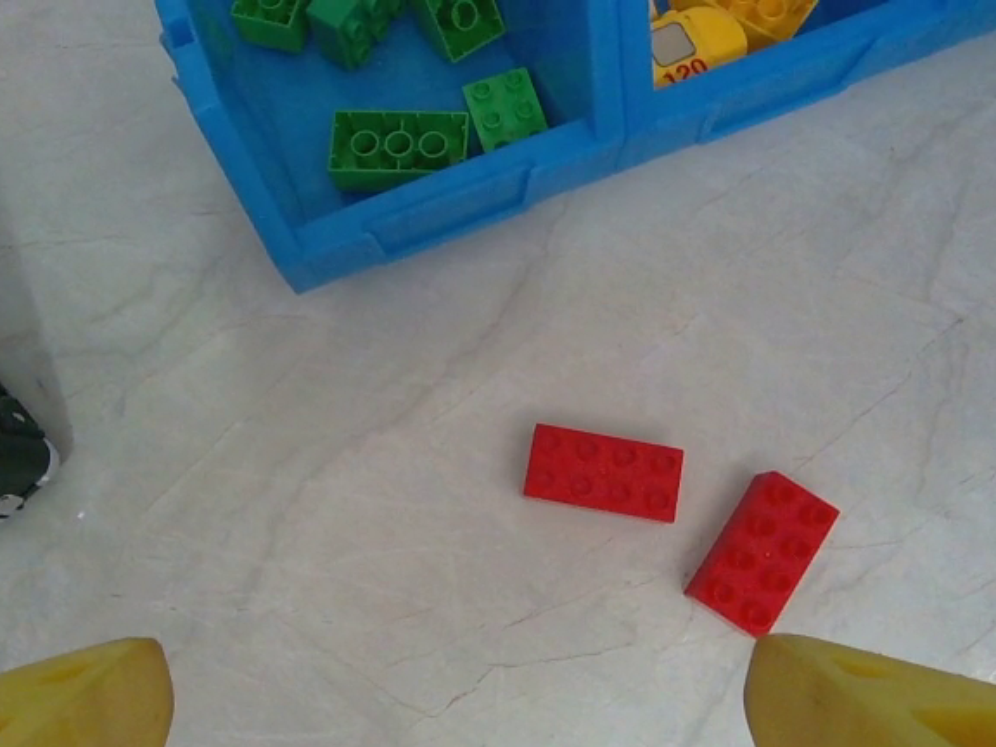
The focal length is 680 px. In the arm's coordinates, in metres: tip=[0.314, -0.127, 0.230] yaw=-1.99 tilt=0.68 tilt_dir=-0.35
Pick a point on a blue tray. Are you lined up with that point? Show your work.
Blue tray: pixel (877, 35)
Spot straight below the gripper: (479, 605)
Gap right in the image ≈ 0.169 m
Gap up in the image ≈ 0.228 m
Image right, in the arm's axes = (cos(yaw), sin(yaw)) = (cos(-1.99), sin(-1.99)) = (-0.407, -0.913)
Image up, in the arm's axes = (-sin(yaw), cos(yaw)) = (0.913, -0.407)
Move = gap right × image right + gap up × image up = 0.169 × (-0.407, -0.913) + 0.228 × (0.913, -0.407) = (0.139, -0.247) m
Target = tip + move = (0.314, -0.127) + (0.139, -0.247) = (0.453, -0.374) m
Length of the move = √(0.139² + (-0.247)²) = 0.283 m
Lined up (within 0.02 m)? 0.283 ≥ 0.02, so no
